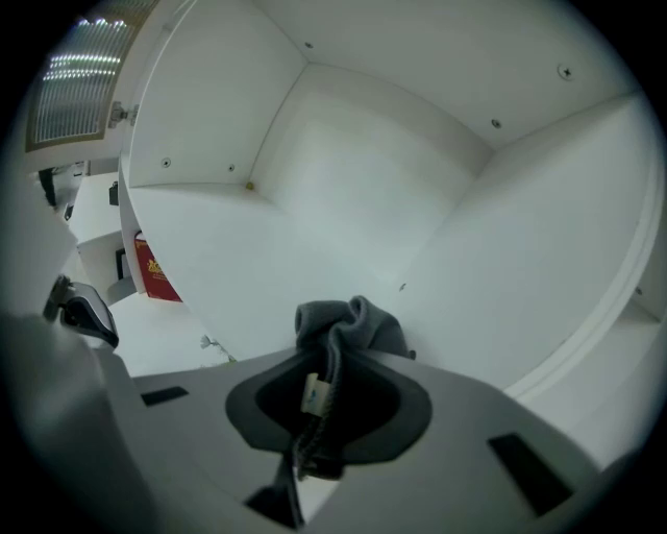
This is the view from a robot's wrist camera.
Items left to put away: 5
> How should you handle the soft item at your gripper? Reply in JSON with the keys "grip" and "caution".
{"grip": "pinch a gathered fold of the fabric firmly", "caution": "keep loose fabric and the cord from snagging on the cabinet edges"}
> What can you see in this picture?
I'm looking into an empty white cabinet compartment with my gripper, which has a bunched grey cloth item at it, while an open door and a red object are off to the left.
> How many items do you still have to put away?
5 items
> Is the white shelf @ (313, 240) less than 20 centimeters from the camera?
Nope
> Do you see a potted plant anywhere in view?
No, I don't see a potted plant.
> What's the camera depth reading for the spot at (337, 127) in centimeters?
Around 22.1 centimeters.
